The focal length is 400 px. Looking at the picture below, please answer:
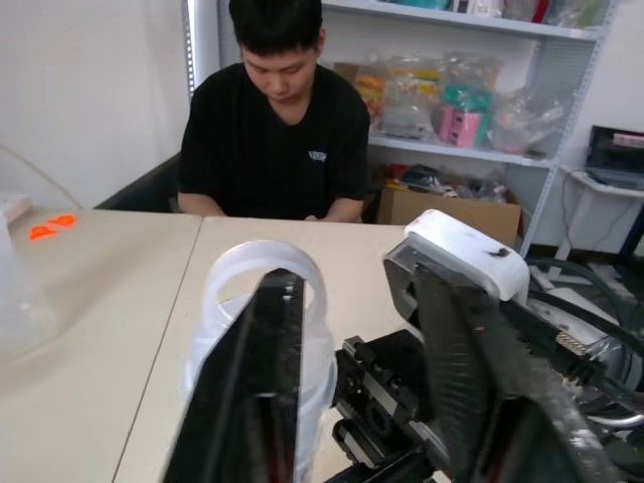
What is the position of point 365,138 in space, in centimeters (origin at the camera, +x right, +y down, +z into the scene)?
(11.3, -26.6, 101.5)

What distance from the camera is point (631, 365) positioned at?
8.50 inches

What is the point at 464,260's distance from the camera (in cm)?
13.1

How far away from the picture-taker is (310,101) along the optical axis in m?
0.92

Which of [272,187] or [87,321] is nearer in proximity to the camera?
[87,321]

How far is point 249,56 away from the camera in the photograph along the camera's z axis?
0.76m

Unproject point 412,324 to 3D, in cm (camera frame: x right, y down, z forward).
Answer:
(3.9, 3.6, 17.1)

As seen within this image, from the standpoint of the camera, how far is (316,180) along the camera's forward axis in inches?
40.33

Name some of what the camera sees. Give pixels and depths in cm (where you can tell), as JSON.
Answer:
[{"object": "black shirt", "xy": [278, 135], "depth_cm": 94.3}, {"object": "plunger", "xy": [314, 347]}]

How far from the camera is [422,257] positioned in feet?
0.47

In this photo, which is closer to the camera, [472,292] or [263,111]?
[472,292]

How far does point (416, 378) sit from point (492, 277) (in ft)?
0.17

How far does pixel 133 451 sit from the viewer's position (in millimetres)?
309

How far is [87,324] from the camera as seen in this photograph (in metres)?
0.43

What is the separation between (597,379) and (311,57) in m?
0.79

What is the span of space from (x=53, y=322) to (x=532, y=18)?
1.80 meters

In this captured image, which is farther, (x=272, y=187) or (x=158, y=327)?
(x=272, y=187)

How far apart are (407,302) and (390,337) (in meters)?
0.02
